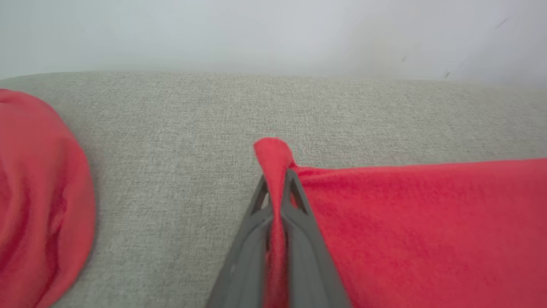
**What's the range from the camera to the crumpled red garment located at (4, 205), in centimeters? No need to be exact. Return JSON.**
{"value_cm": 10}

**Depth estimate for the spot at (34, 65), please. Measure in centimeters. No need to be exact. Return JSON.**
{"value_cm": 35}

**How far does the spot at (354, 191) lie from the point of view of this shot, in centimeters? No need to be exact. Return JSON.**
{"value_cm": 13}

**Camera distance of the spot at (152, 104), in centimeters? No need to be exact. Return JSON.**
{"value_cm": 18}

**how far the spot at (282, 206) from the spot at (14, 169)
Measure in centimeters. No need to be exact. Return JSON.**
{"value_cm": 11}

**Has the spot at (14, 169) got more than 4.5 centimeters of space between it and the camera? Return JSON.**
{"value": true}

